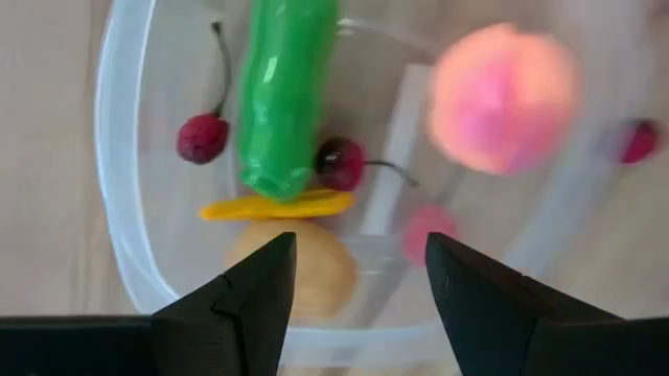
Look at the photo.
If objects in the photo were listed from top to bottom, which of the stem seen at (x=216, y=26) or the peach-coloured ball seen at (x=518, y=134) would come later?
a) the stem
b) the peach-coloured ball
b

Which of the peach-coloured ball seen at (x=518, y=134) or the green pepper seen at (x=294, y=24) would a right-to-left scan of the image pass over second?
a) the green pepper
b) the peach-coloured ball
a

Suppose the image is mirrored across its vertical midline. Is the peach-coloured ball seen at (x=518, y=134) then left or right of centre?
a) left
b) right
a

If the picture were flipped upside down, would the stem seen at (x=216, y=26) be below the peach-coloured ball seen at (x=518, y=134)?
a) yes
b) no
a

